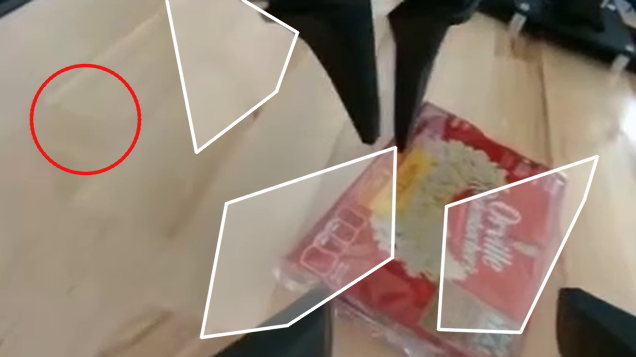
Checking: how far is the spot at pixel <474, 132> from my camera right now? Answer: 33.6 centimetres
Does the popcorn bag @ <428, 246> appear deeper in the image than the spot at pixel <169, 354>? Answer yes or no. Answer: yes
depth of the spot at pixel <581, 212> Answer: 31.4 centimetres
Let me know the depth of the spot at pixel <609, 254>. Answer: 29.0 centimetres
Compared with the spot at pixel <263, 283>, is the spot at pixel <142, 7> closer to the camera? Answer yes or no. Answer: no
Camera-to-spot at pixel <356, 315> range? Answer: 22.4 centimetres
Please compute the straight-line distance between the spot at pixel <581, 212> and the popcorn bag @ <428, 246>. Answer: 12.2 centimetres
